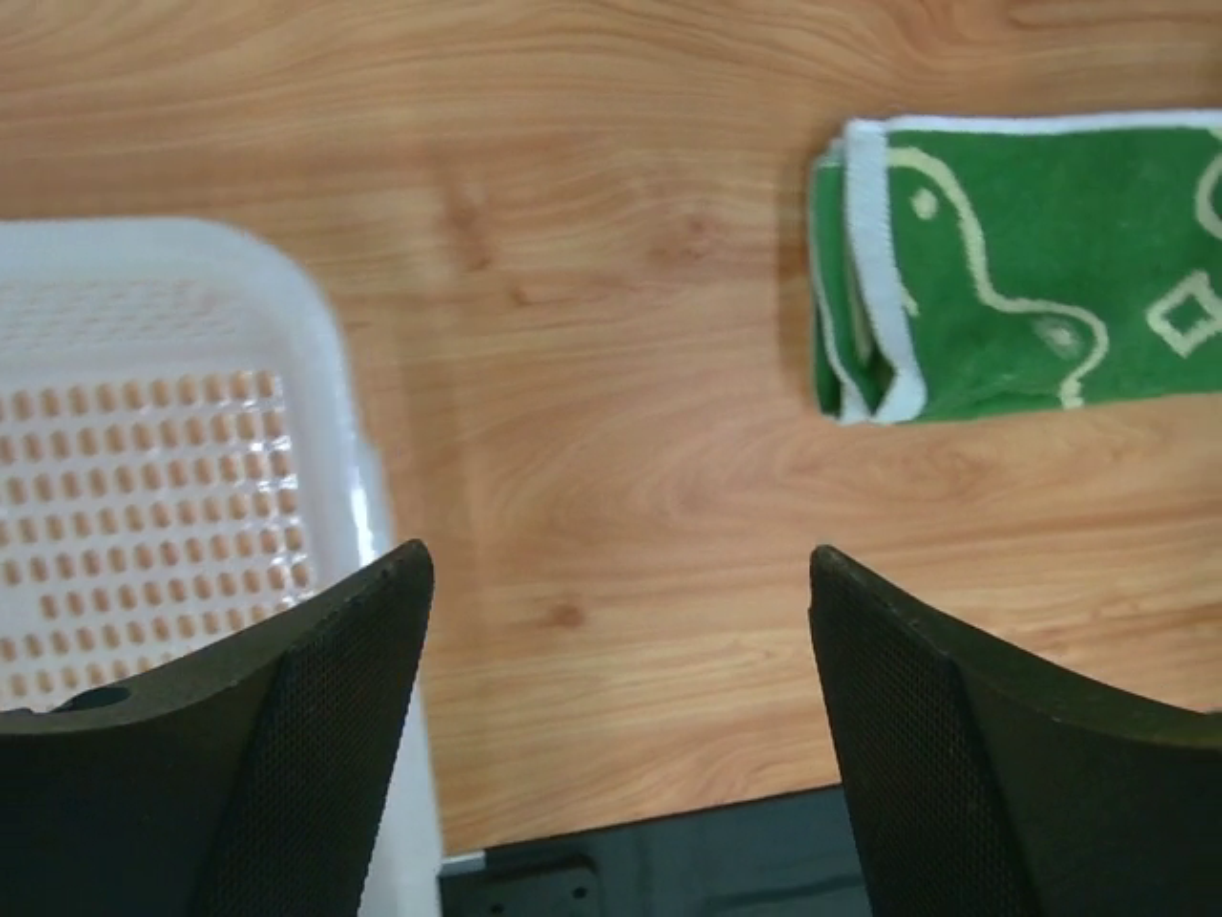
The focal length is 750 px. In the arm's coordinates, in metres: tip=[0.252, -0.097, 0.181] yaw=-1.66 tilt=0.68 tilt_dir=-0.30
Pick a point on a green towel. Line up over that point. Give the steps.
Green towel: pixel (1007, 266)
Spot straight below the gripper: (554, 431)
Offset right in the image ≈ 0.190 m
Offset up in the image ≈ 0.070 m
Image right, in the arm's axes = (cos(yaw), sin(yaw)) = (cos(-1.66), sin(-1.66)) = (-0.089, -0.996)
Image up, in the arm's axes = (-sin(yaw), cos(yaw)) = (0.996, -0.089)
Move = offset right × image right + offset up × image up = 0.190 × (-0.089, -0.996) + 0.070 × (0.996, -0.089) = (0.053, -0.195) m
Goal = tip + move = (0.252, -0.097) + (0.053, -0.195) = (0.305, -0.292) m
Length of the move = √(0.053² + (-0.195)²) = 0.202 m
Lined up before the move (within 0.02 m)? 0.202 ≥ 0.02, so no
